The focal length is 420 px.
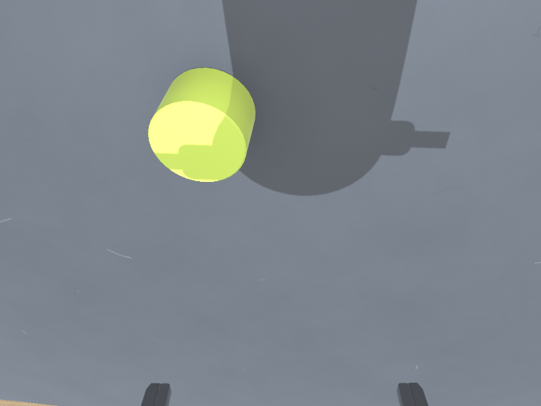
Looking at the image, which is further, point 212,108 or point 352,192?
point 352,192

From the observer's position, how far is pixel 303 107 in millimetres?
206

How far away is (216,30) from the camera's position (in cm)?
18.4

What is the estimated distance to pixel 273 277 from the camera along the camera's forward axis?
12.11 inches

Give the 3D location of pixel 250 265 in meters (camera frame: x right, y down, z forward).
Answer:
(-0.014, 0.044, 0.301)

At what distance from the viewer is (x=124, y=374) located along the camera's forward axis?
46.9 cm

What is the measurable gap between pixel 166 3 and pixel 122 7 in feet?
0.065

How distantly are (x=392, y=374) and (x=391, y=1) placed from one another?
335 mm

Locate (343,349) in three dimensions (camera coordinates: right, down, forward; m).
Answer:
(0.064, 0.129, 0.372)

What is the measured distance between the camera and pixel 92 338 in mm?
415

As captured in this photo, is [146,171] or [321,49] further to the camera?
[146,171]

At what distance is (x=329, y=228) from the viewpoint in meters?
0.264

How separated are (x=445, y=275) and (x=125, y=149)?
21.8cm

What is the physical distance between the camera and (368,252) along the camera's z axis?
277mm

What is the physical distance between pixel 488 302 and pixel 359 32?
0.220 meters

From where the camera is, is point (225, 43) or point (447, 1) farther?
point (225, 43)

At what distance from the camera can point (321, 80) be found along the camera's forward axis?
19.5 centimetres
